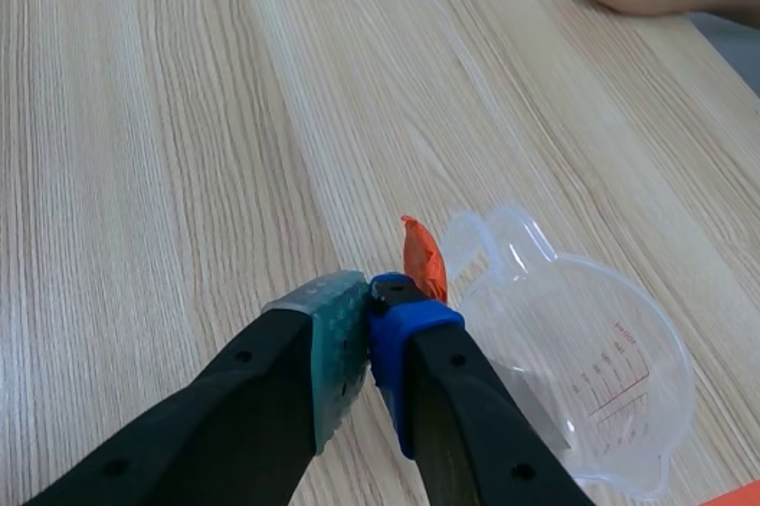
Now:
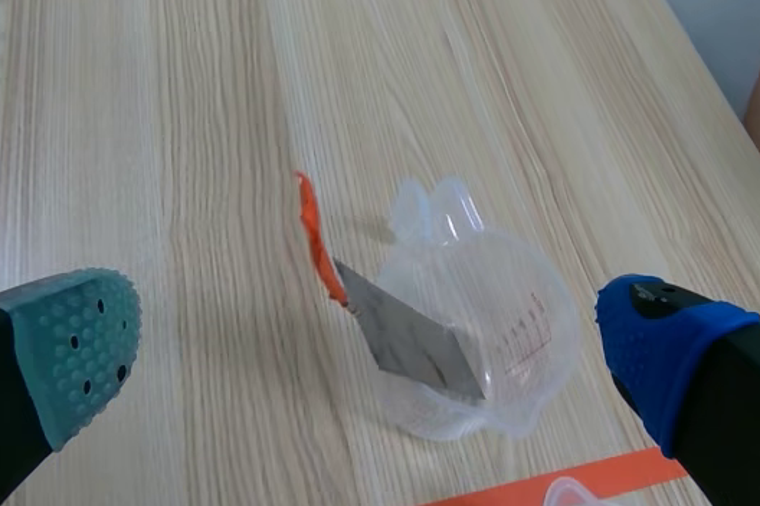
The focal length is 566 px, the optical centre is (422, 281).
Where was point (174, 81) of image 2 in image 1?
[179, 135]
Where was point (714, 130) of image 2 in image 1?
[748, 123]
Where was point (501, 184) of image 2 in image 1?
[542, 206]
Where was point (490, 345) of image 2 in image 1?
[565, 385]
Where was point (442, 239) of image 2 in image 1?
[511, 273]
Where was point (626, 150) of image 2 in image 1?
[664, 154]
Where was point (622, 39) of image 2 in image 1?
[636, 42]
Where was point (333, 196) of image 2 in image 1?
[366, 239]
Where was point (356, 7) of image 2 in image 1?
[359, 39]
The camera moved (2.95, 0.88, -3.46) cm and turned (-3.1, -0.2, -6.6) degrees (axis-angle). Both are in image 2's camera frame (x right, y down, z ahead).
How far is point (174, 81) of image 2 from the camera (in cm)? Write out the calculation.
Match in image 1: (179, 135)
Lens distortion: small
Without the rotation = (179, 135) rotated by (3.1, 0.2, 6.6) degrees = (198, 75)
Shift in x = 198 - 174 = 24 px
Pixels from centre = 198 - 422 = -224 px
Depth = (focal length · move right - pixels from centre · move ahead) / shift = (566 · 2.95 - (-224) · (-3.46)) / 24 = (1669.7 - 775.04) / 24 = 894.66 / 24 = 37.3 cm
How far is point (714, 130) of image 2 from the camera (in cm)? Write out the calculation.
Match in image 1: (748, 123)
Lens distortion: small
Without the rotation = (748, 123) rotated by (3.1, 0.2, 6.6) degrees = (774, 129)
Shift in x = 774 - 714 = 60 px
Pixels from centre = 774 - 422 = 352 px
Depth = (focal length · move right - pixels from centre · move ahead) / shift = (566 · 2.95 - 352 · (-3.46)) / 60 = (1669.7 - (-1217.92)) / 60 = 2887.62 / 60 = 48.1 cm
